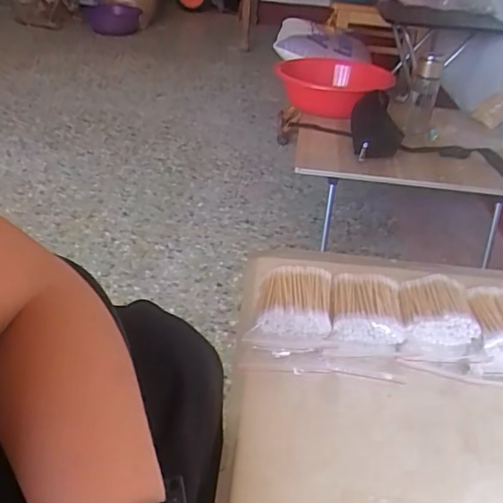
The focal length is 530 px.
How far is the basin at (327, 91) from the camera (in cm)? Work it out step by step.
Edge pixels: (273, 70), (394, 85)
True span ≈ 37.5 cm
Span in pixels = √((394 - 273)² + (85 - 70)²) = 122 px
Distance from the camera = focal length × true span / span in pixels = 530 × 37.5 / 122 = 162.9 cm
